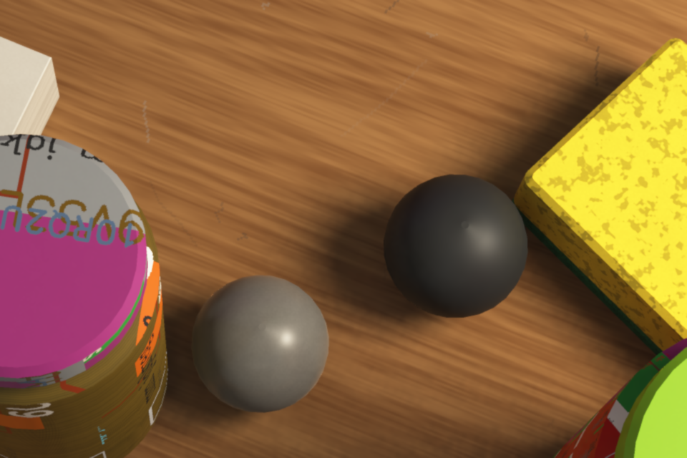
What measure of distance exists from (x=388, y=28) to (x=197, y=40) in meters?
0.061

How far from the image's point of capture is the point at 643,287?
54.6 centimetres

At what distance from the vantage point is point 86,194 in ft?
1.429

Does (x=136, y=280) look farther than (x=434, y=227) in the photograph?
No

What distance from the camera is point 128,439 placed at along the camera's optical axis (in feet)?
1.732

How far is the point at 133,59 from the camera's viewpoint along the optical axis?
589mm

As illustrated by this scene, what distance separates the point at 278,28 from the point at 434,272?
10.7cm

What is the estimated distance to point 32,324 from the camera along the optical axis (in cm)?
42.6

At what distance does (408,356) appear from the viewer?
0.567 metres

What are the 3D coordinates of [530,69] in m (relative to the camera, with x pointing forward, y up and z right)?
(0.598, 0.051, 0.060)

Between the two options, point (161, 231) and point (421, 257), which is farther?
point (161, 231)

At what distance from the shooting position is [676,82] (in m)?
0.566

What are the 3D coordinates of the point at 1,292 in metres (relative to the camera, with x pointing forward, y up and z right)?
(0.427, -0.014, -0.078)

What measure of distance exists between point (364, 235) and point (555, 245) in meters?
0.059

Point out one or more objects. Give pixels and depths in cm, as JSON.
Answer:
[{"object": "ball", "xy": [455, 246], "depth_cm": 53.4}]

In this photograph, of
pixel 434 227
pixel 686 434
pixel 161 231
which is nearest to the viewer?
pixel 686 434

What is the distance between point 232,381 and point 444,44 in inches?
5.49

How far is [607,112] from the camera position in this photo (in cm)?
56.2
